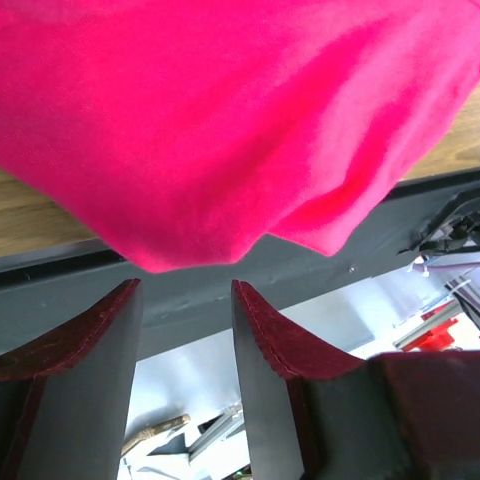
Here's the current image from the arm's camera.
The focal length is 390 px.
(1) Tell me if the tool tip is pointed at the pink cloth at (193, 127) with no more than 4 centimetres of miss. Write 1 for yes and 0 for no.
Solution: 0
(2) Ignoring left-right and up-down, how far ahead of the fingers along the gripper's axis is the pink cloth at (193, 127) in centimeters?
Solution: ~2.2 centimetres
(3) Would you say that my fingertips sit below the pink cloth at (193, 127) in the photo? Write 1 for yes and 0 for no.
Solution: 1
